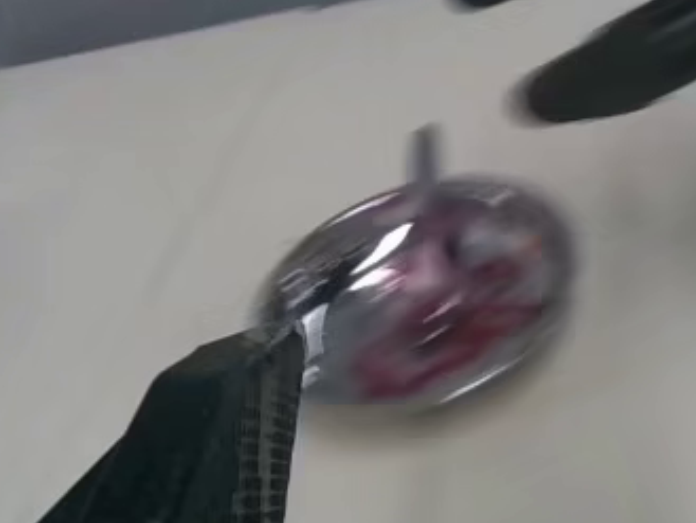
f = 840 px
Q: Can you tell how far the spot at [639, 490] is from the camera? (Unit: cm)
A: approx. 25.7 cm
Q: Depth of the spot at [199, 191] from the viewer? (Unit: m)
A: approx. 0.508 m
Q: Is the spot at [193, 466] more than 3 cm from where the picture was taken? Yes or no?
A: yes
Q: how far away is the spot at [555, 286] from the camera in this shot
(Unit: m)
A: approx. 0.321 m
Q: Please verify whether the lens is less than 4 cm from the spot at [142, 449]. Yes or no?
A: no
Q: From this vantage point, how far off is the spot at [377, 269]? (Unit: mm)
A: approx. 375 mm
